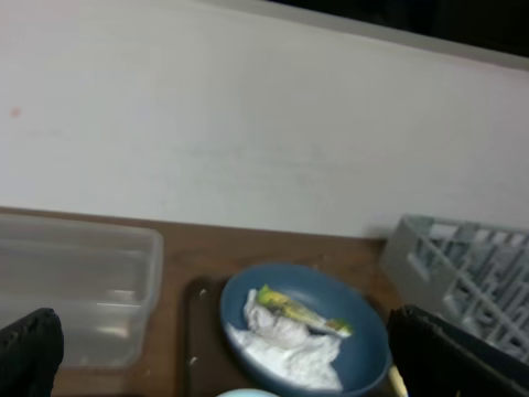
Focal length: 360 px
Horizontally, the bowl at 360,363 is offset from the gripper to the right.
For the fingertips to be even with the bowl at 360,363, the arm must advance 217 millimetres.
